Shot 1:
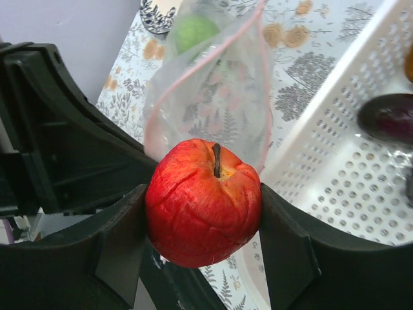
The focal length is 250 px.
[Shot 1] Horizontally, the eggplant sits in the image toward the right.
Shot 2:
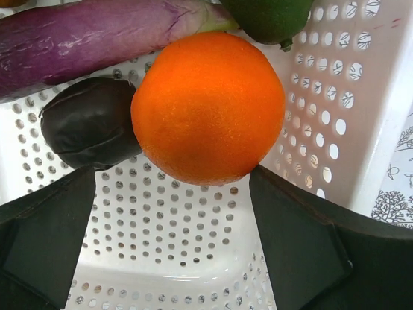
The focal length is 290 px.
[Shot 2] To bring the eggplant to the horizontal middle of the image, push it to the right.
